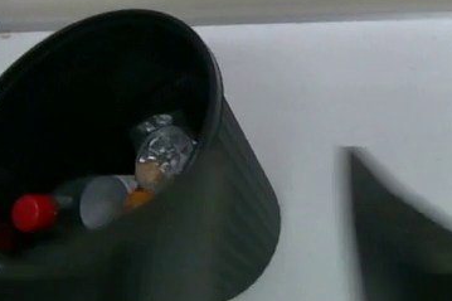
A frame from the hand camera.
### If the gripper were to line up with the red cap, would it shift left or right?
left

### Can you see if the bin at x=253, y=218 is left of the fingertips?
Yep.

### Distance the end effector must still advance to draw level with the bin in inches? Digits only.
5.6

### would 2 inches of forward travel leave the gripper short of the red cap
Yep.

